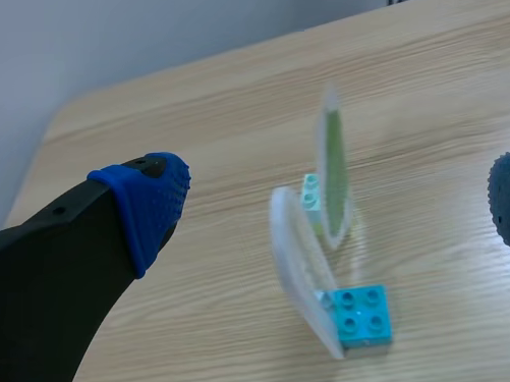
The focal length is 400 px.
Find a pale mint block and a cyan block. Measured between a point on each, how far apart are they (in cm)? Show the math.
Pale mint block: pixel (310, 194), depth ≈ 30.2 cm
Cyan block: pixel (360, 315), depth ≈ 25.7 cm
Gap in the image plane ≈ 8.0 cm
Depth gap = 30.2 - 25.7 = 4.5 cm
Total distance = √(gap in the image plane² + depth gap²) = √(8.0² + 4.5²) = 9.2 cm
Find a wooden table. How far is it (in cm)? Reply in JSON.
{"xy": [467, 73], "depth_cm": 38.0}
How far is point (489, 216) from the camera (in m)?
0.288
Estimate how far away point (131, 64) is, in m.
0.590
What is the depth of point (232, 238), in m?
0.337
